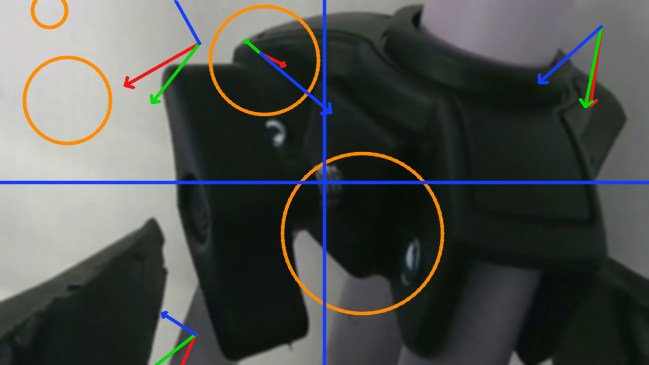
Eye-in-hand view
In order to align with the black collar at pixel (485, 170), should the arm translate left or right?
My answer: right.
